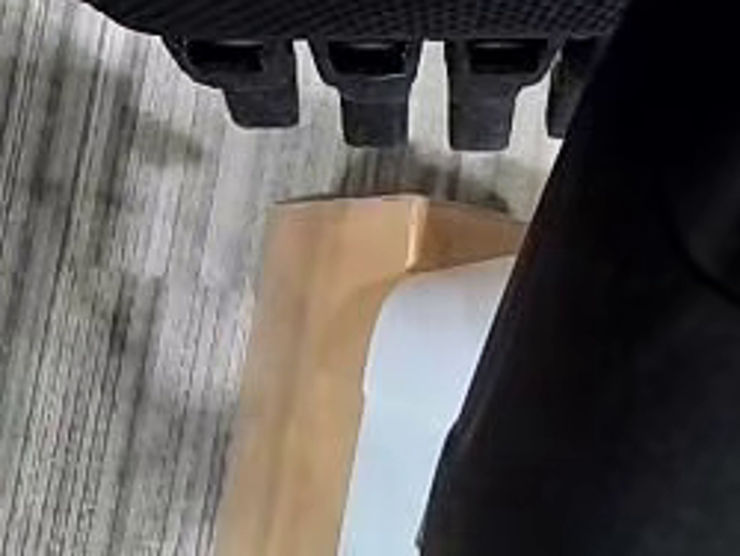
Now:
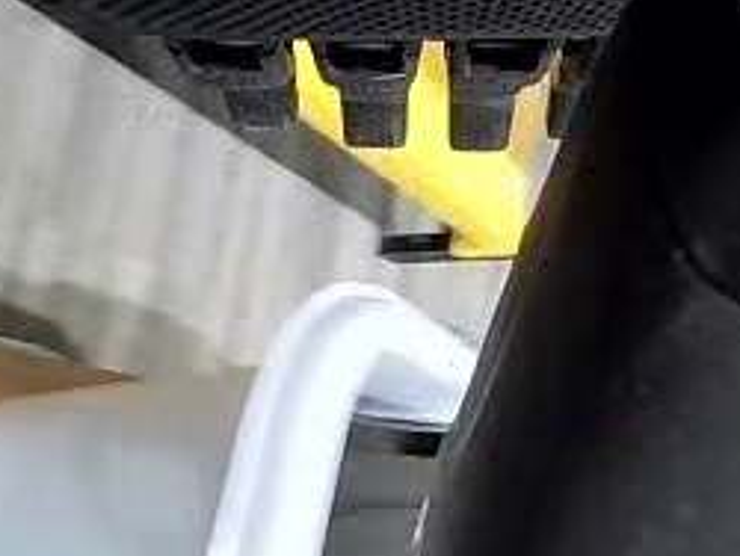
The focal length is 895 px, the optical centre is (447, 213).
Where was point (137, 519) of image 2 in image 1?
hidden
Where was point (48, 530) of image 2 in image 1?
hidden
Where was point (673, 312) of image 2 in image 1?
on the gripper
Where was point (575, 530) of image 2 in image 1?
on the gripper
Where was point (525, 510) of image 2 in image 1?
on the gripper
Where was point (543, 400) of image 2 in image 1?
on the gripper
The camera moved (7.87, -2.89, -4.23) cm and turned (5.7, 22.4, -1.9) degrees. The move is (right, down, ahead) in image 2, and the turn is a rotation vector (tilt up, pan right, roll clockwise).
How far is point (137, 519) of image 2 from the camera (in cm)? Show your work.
Same point in image 1: hidden, so can't triangulate
Estimated depth ≈ 33.1 cm
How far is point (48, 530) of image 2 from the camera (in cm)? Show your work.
Same point in image 1: hidden, so can't triangulate
Estimated depth ≈ 35.7 cm
